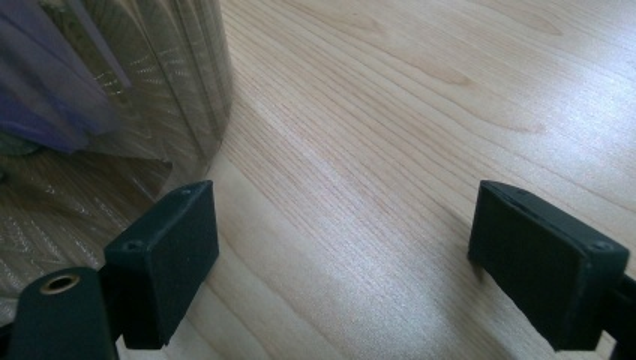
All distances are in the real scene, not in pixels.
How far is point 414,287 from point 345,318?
2.2cm

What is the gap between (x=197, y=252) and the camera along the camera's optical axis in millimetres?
77

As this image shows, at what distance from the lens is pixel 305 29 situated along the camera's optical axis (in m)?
0.151

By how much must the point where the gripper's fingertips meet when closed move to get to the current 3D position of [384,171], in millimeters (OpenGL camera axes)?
(15, 9, -2)

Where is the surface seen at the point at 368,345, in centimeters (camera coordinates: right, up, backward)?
(1.4, -4.6, -8.9)

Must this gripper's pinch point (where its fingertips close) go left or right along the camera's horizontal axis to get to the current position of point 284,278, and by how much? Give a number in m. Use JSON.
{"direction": "left", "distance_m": 0.019}

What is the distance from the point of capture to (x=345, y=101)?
130 mm

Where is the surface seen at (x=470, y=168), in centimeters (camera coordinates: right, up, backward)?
(5.4, 0.4, -11.5)

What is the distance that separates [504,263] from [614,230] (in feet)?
0.189

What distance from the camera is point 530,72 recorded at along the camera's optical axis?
0.137m

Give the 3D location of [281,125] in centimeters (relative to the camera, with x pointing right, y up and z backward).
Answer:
(-1.4, 2.1, -12.5)

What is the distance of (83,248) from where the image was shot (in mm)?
90

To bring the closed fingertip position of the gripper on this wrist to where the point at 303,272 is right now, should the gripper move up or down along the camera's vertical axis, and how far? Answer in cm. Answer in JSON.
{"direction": "down", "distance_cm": 2.1}

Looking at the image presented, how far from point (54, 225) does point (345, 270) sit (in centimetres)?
9.5

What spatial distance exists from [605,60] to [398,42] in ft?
0.292

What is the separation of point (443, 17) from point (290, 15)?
7.3cm

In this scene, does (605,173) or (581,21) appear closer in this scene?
(605,173)

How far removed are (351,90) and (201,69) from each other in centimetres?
6.1

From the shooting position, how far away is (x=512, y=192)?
0.261ft

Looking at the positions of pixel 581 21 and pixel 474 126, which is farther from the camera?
pixel 581 21

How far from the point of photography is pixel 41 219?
0.105m

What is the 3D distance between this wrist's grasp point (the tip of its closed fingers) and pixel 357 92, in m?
0.047

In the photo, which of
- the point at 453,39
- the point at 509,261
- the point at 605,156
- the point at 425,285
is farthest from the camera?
the point at 453,39

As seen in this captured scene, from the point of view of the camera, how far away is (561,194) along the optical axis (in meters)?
0.110

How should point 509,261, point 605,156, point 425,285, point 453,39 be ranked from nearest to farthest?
point 509,261
point 425,285
point 605,156
point 453,39

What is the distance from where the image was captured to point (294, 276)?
9.8 centimetres

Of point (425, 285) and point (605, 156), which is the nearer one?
point (425, 285)
